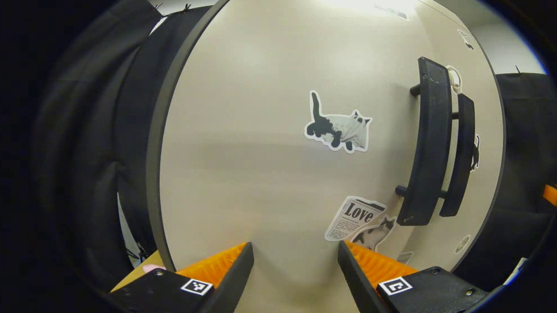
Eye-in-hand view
the newspaper sticker at (355,217) z-depth - 13.5 cm
range the spot at (278,103) to the newspaper sticker at (355,217) - 12.4 cm
depth reading for the spot at (277,252) - 14.1 cm
